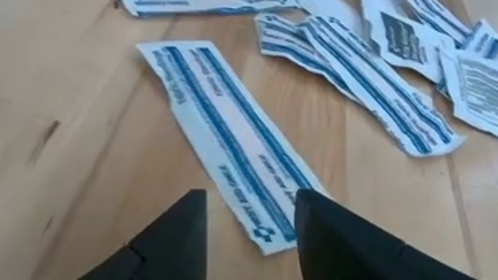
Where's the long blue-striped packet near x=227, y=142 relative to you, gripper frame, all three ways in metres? Shift 0.006m to the left, 0.004m up and 0.038m forward.
